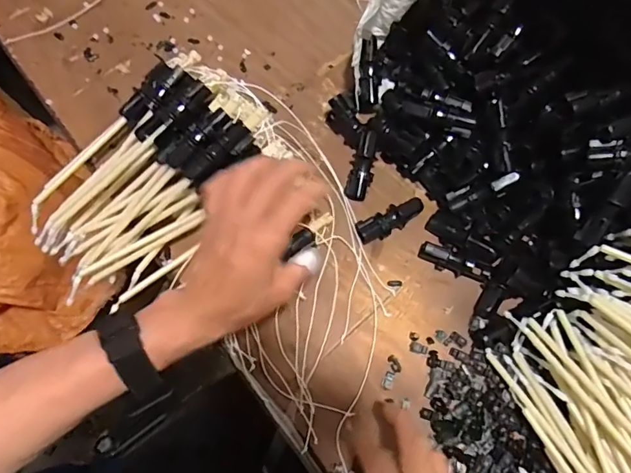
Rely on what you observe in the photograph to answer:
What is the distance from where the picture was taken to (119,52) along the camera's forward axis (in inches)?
20.51

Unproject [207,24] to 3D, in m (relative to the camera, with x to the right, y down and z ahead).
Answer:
(-0.124, -0.243, 0.536)

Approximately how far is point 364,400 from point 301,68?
35.2 cm

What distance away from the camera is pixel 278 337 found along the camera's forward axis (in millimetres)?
414

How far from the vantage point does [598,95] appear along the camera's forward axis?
0.355 metres

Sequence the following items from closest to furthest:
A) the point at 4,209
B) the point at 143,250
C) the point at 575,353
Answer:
the point at 575,353 < the point at 143,250 < the point at 4,209

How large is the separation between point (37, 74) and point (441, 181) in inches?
17.62

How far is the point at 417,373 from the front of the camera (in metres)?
0.406

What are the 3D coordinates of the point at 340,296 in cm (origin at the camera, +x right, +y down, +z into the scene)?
(2.3, 5.5, 42.5)

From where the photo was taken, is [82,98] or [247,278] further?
[82,98]

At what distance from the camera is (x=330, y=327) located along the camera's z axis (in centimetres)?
41.7

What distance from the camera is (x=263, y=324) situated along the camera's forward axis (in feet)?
1.374

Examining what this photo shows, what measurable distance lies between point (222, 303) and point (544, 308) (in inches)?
10.75

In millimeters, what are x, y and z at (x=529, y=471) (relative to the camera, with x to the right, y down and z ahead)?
(172, 190, 368)

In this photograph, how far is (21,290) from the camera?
0.631 meters

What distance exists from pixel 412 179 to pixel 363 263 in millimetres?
101

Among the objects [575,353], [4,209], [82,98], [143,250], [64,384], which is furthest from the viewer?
[4,209]

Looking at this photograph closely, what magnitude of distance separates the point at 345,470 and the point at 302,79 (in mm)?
389

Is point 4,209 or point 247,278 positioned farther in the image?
point 4,209

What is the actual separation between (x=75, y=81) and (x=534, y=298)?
1.684 ft

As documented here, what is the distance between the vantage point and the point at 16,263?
0.614 meters

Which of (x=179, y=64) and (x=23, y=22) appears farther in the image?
(x=23, y=22)

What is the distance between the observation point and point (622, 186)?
1.156ft
